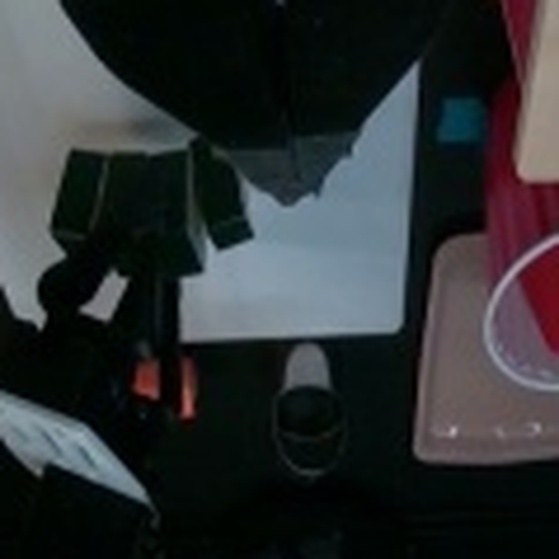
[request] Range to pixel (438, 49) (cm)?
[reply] 33.5
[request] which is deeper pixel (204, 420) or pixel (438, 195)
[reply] pixel (204, 420)
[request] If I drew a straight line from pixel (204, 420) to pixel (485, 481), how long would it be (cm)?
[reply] 24.3
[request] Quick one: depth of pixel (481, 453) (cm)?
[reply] 54.5
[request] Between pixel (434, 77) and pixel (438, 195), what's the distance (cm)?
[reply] 6.2
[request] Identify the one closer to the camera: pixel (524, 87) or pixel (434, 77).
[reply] pixel (524, 87)
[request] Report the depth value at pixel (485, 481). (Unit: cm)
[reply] 60.1
